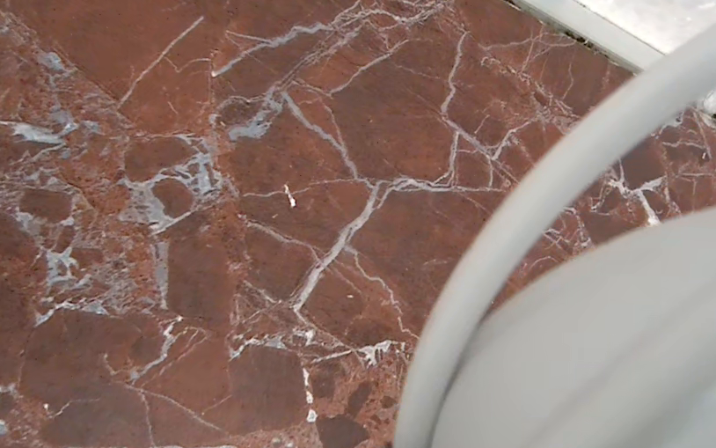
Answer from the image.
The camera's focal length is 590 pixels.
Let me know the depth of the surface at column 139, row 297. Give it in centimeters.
Looks like 30.6 cm.
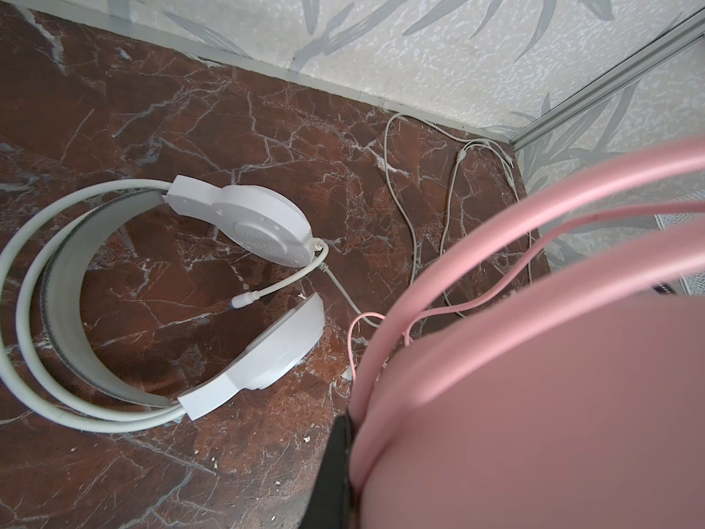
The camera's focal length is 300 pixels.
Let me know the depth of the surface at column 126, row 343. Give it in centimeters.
Looks like 24.9 cm.
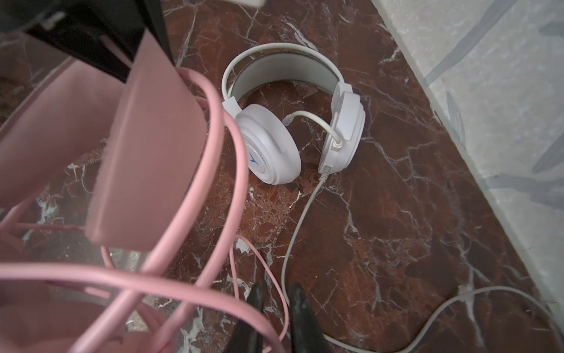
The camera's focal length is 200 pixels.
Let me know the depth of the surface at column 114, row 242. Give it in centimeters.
Looks like 7.1 cm.
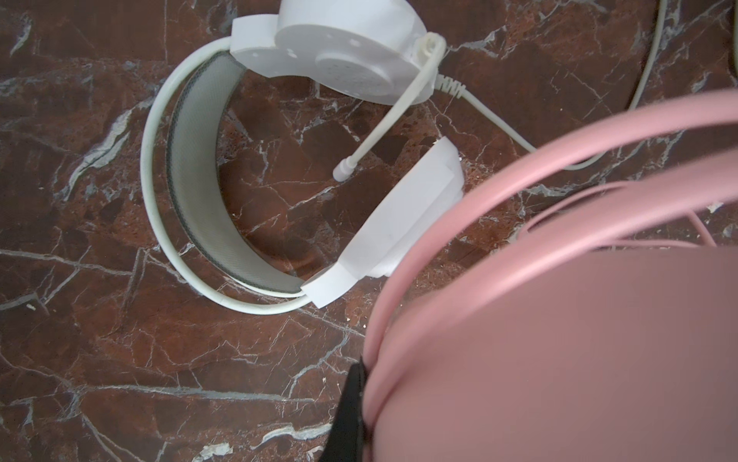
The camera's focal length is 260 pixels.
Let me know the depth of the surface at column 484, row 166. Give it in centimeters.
Looks like 21.7 cm.
